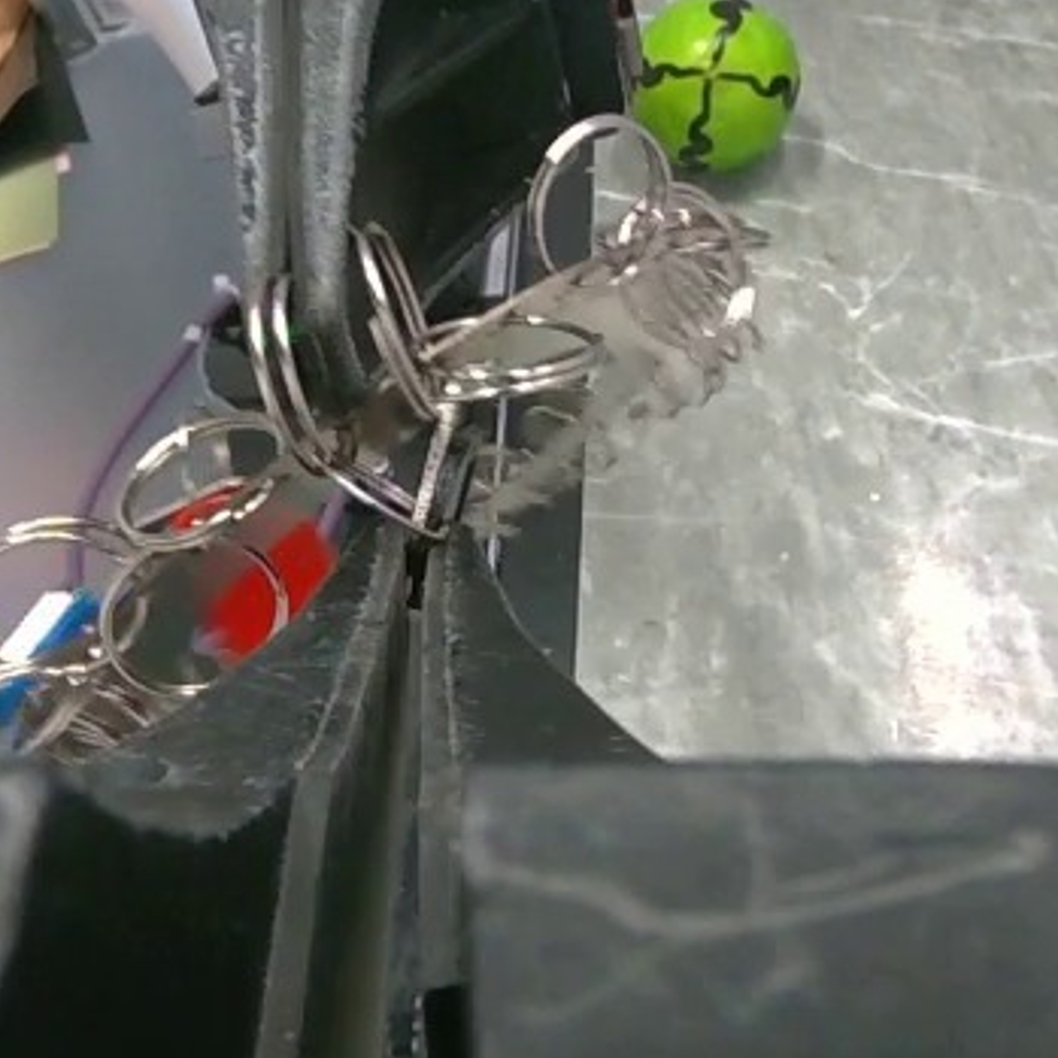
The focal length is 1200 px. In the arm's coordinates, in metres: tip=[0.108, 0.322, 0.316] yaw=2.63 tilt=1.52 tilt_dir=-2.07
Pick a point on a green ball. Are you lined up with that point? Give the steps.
Green ball: at (719, 83)
Where the gripper would land if it went straight down: (635, 1007)
Offset right in the picture ≈ 0.072 m
Offset up in the picture ≈ 0.360 m
Picture right, in the arm's axes = (cos(yaw), sin(yaw)) = (cos(2.63), sin(2.63)) = (-0.872, 0.490)
Picture up, in the arm's axes = (-sin(yaw), cos(yaw)) = (-0.490, -0.872)
Move = offset right × picture right + offset up × picture up = 0.072 × (-0.872, 0.490) + 0.360 × (-0.490, -0.872) = (-0.239, -0.279) m
New position = tip + move = (0.108, 0.322) + (-0.239, -0.279) = (-0.131, 0.043) m
Length of the move = √((-0.239)² + (-0.279)²) = 0.367 m
Lined up (within 0.02 m)? 0.367 ≥ 0.02, so no
